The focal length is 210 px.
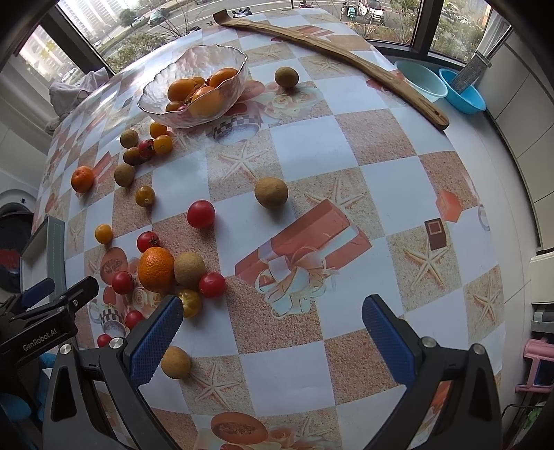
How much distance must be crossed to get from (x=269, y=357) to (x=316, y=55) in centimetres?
34.9

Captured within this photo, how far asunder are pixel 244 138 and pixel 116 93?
0.363 metres

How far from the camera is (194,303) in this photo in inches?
5.73

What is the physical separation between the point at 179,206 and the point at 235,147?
7.6 centimetres

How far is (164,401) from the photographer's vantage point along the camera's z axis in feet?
0.471

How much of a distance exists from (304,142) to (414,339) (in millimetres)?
172

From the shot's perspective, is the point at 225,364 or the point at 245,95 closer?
the point at 225,364

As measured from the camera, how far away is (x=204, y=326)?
0.511ft

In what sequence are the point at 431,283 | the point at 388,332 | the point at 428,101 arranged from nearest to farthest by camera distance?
the point at 388,332 < the point at 431,283 < the point at 428,101

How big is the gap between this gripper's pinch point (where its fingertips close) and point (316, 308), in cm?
4.0

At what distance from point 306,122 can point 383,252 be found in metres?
0.137

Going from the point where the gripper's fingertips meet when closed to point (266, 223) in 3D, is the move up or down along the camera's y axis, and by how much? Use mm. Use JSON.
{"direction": "up", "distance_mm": 47}

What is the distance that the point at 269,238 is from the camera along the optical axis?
164 millimetres

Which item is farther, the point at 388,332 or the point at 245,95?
the point at 245,95

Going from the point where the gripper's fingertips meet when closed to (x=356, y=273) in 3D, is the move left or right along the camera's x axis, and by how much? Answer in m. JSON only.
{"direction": "right", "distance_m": 0.062}

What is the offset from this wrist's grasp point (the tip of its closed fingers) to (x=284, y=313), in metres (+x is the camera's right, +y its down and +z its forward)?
(0.008, 0.020, 0.021)

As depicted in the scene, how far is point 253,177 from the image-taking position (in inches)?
6.97

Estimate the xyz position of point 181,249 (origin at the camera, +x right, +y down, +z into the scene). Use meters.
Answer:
(-0.078, 0.011, 0.174)

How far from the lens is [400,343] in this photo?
0.064m

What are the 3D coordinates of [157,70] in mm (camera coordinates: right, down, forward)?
(-211, -307, 260)

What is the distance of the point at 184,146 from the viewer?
0.653ft

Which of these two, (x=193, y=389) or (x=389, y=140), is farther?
(x=389, y=140)

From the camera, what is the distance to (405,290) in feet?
0.452

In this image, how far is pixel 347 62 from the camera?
195 millimetres

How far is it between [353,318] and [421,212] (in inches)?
4.12

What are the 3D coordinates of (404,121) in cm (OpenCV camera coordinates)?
(13.8, -12.0, 16.6)

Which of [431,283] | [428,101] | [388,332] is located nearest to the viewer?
[388,332]
